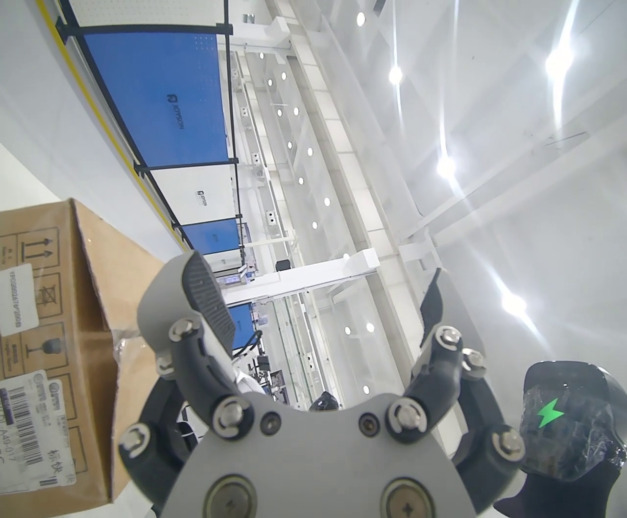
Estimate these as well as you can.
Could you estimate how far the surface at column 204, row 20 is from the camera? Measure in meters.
1.571 m
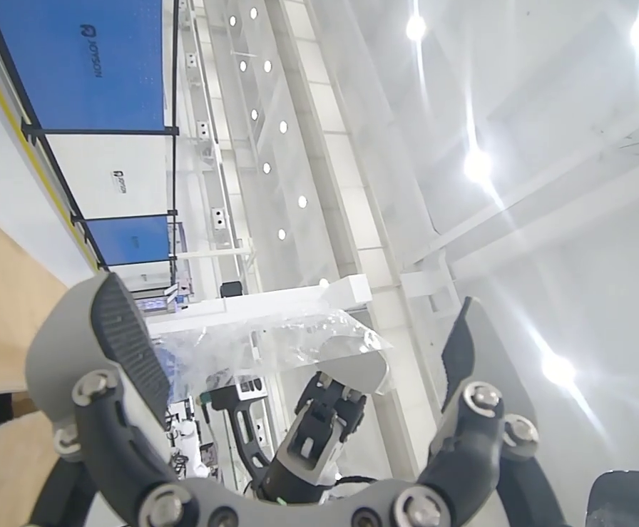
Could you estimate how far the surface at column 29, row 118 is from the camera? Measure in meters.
2.345 m
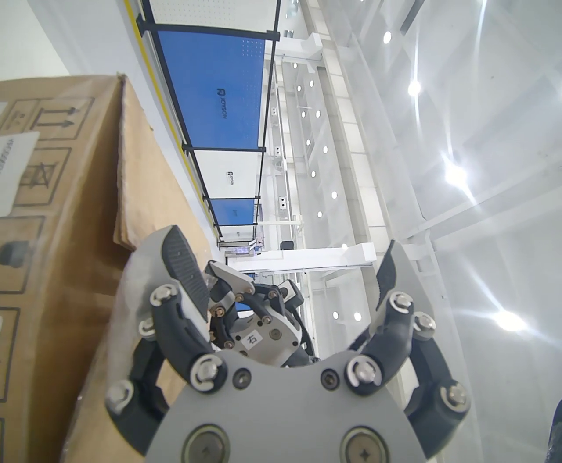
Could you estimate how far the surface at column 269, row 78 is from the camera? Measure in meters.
2.153 m
